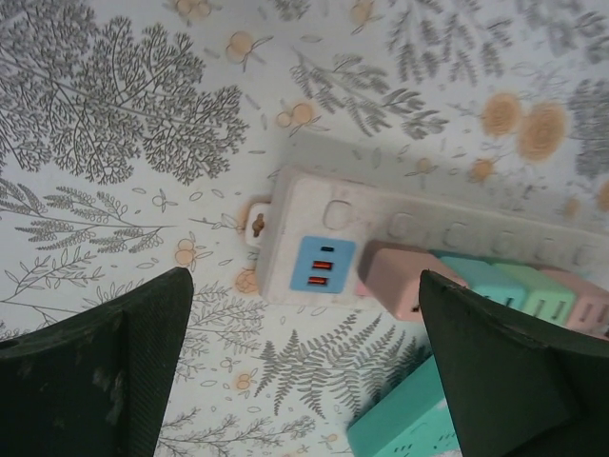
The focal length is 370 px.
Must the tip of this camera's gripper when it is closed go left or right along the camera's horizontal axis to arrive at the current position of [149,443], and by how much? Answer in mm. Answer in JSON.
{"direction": "left", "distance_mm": 46}

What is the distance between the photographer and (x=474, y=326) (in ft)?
0.32

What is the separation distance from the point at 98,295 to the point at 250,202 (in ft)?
0.34

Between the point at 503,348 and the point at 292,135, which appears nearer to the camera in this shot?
the point at 503,348

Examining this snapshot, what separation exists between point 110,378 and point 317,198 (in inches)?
5.25

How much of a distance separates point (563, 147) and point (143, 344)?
31.1 centimetres

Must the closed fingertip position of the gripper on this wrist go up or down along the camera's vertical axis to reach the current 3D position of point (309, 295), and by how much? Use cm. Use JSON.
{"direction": "down", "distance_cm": 2.0}

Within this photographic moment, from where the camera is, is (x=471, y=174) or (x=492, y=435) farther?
(x=471, y=174)

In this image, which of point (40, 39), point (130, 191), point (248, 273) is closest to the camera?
point (40, 39)

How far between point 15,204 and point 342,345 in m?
0.22

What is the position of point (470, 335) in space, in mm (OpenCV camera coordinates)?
(46, 29, 100)

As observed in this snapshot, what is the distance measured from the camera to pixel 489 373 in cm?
9.0

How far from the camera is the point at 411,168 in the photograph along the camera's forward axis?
244 millimetres

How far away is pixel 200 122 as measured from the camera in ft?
0.64

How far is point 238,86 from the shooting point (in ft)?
0.64

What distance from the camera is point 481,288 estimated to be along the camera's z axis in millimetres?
195

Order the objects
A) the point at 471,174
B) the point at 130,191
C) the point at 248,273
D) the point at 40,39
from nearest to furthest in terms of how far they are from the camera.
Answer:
the point at 40,39 → the point at 130,191 → the point at 248,273 → the point at 471,174

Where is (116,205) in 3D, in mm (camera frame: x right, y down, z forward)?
(-99, -13, 199)

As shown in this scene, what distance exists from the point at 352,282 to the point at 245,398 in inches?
4.96

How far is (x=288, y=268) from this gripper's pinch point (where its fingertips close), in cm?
6.0

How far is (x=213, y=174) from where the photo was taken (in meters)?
0.21

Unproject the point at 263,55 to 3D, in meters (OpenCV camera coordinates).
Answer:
(-0.020, -0.090, 0.193)

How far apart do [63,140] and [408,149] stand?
0.637 feet

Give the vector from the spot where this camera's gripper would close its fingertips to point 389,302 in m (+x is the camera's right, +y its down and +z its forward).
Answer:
(0.043, 0.018, 0.037)

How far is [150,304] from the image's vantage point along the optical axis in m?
0.11

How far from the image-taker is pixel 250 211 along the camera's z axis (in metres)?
0.22

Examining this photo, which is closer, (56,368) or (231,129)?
(56,368)
